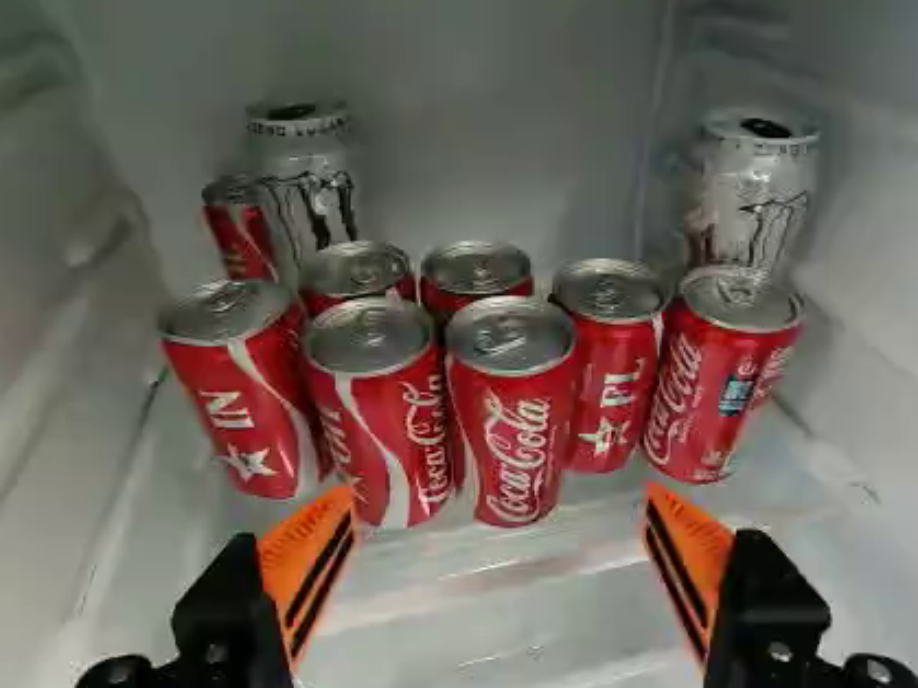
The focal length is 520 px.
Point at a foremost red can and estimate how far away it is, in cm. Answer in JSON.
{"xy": [226, 336], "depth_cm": 21.2}
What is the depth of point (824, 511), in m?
0.269
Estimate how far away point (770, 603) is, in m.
0.119
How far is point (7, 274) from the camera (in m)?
0.221
